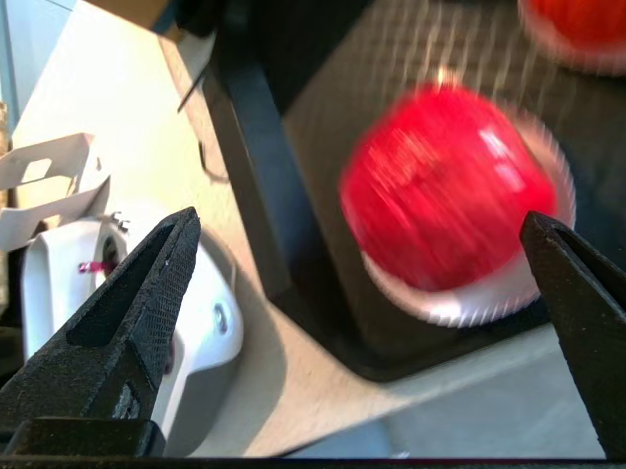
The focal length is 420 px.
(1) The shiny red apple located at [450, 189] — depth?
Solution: Roughly 13.4 centimetres.
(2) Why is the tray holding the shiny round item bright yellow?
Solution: It isn't; the tray is black.
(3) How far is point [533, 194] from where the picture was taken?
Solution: 13.4 centimetres from the camera.
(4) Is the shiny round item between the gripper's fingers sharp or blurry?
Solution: Blurry
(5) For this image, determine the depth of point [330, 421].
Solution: 26.0 centimetres, roughly.
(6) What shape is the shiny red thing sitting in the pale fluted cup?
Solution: Round, like a ball
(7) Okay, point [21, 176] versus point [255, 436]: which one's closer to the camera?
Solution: Should be point [255, 436].
